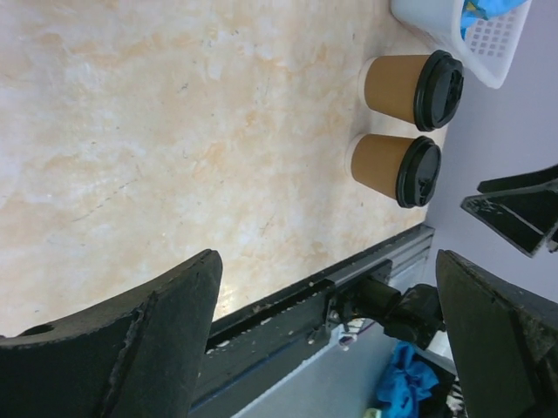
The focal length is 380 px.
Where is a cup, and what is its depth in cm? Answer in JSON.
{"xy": [409, 84], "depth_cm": 40.6}
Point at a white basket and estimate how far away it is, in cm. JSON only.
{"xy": [486, 47], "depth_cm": 58.2}
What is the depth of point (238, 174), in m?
0.352
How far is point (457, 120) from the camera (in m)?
0.804
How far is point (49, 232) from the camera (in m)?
0.239
